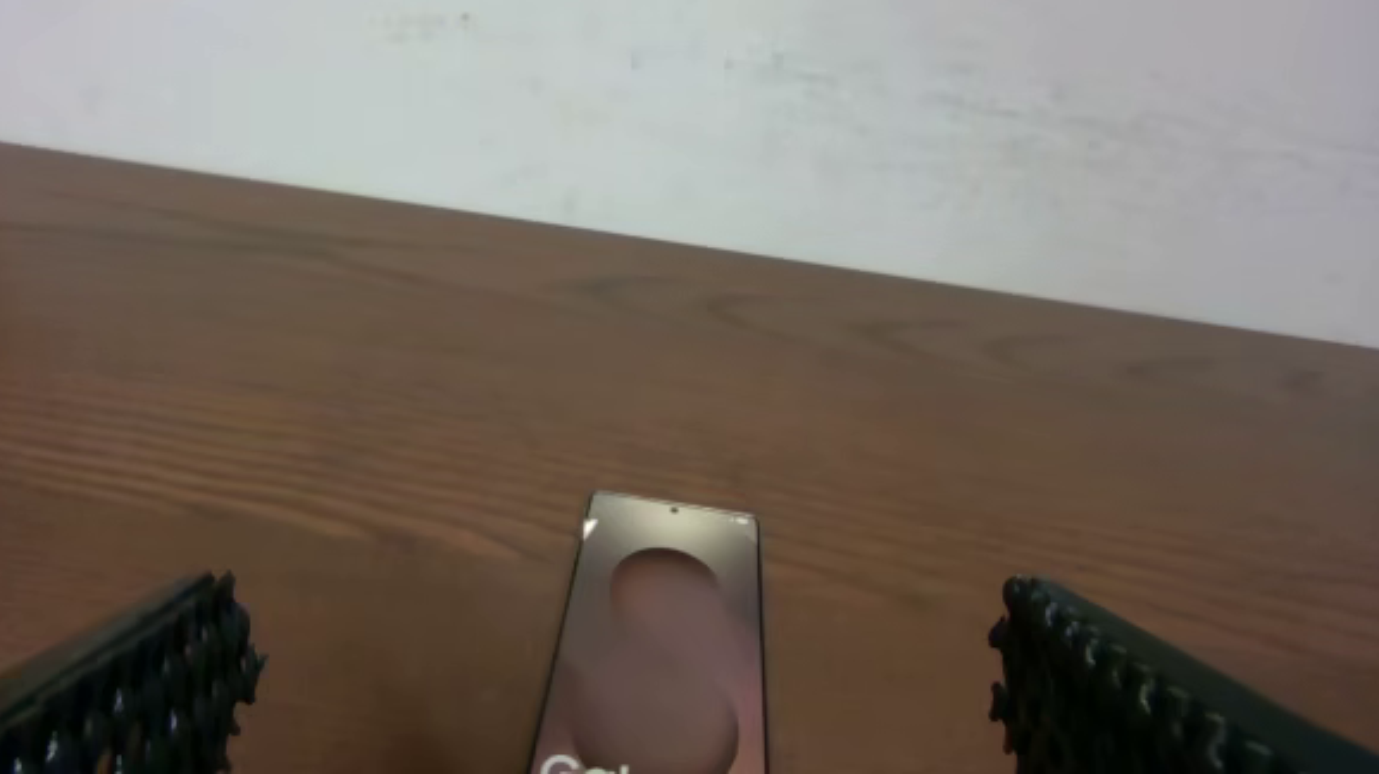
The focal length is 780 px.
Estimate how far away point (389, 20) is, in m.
0.528
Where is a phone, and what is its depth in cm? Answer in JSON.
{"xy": [656, 687], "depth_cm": 27.3}
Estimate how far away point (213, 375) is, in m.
0.388
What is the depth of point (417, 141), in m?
0.571
